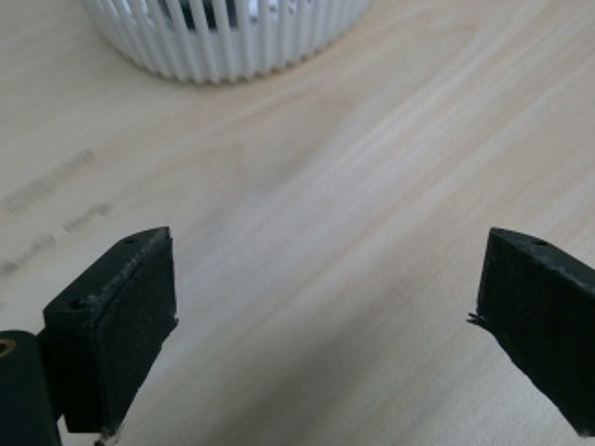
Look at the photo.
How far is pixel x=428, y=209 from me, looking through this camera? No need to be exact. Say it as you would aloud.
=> sixteen centimetres
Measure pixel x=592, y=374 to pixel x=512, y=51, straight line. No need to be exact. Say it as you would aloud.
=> eighteen centimetres
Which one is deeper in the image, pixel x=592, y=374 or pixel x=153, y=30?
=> pixel x=153, y=30
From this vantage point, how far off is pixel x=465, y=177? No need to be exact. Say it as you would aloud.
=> seventeen centimetres
